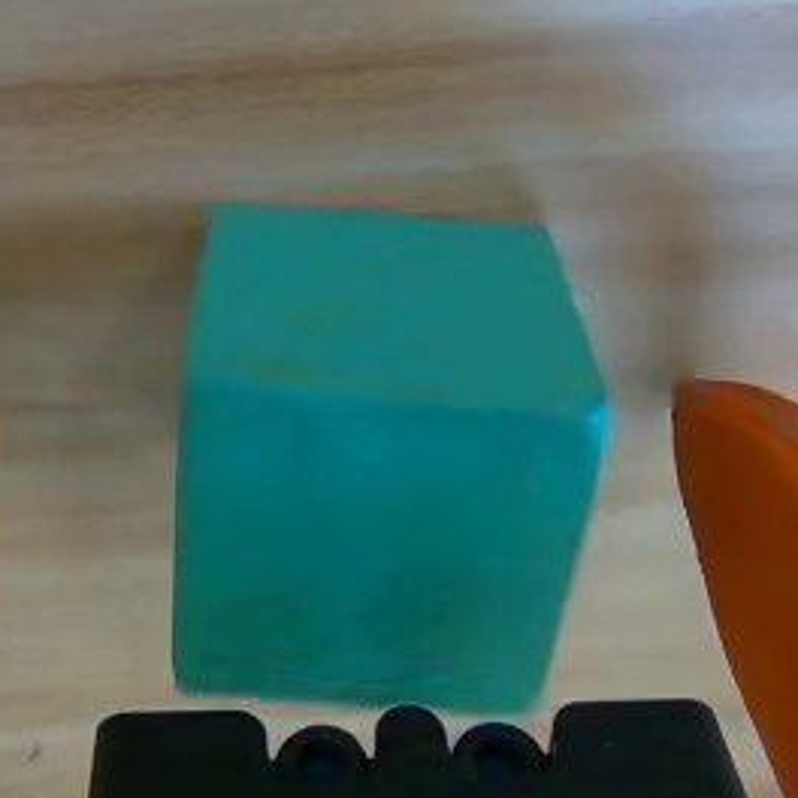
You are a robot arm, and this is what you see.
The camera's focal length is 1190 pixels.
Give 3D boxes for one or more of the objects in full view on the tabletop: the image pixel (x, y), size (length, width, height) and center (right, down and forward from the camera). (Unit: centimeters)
- green cube: [394, 427], [3.8, 3.8, 4.1], [-0.4, 0.4, 13.3] cm

